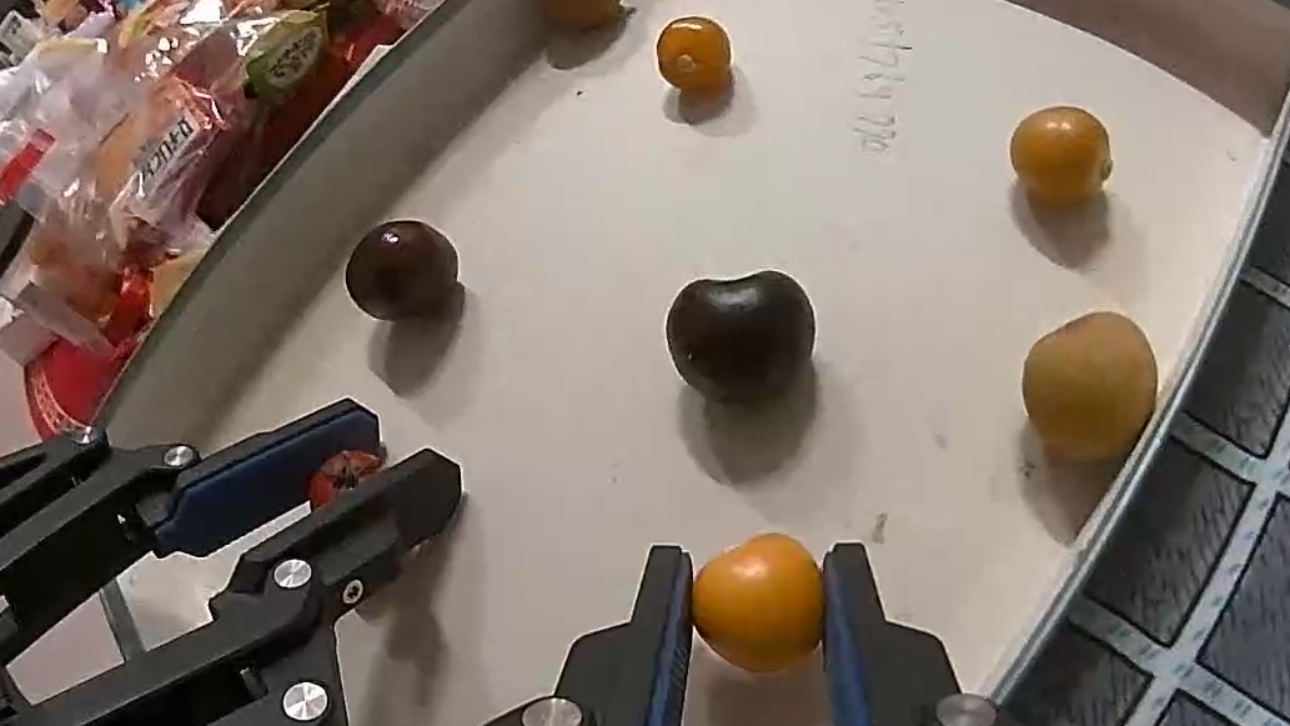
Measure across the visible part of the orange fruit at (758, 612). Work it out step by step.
Actual size ~ 2.2 cm
Edge pixels: (758, 535), (758, 674)
Size in the image = 674 - 535 = 139 px
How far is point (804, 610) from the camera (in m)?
0.111
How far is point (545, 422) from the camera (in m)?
0.161
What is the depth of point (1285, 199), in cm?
14.8
